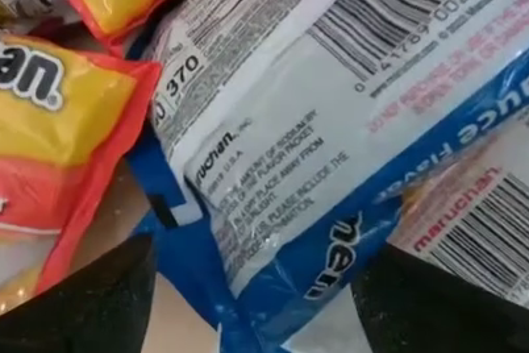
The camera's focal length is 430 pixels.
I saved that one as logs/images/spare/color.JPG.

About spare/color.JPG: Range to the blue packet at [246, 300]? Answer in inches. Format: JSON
{"answer_in": 4.0}
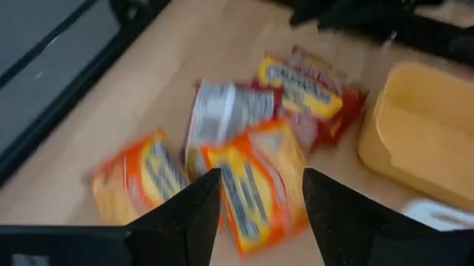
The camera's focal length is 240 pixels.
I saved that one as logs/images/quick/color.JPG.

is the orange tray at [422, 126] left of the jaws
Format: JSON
{"answer": false}
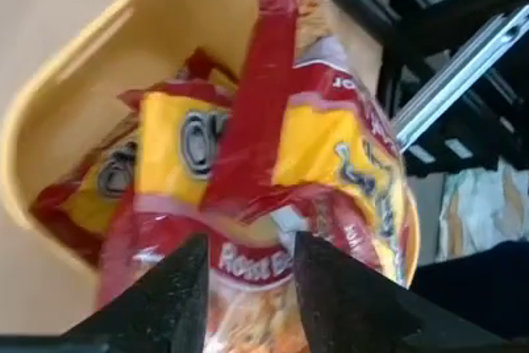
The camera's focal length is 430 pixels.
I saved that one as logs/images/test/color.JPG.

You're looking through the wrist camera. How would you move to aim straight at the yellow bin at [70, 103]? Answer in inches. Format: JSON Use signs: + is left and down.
{"left_in": 3.2, "down_in": -0.6}
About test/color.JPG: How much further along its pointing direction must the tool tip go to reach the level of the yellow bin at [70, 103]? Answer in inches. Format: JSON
{"answer_in": 4.5}
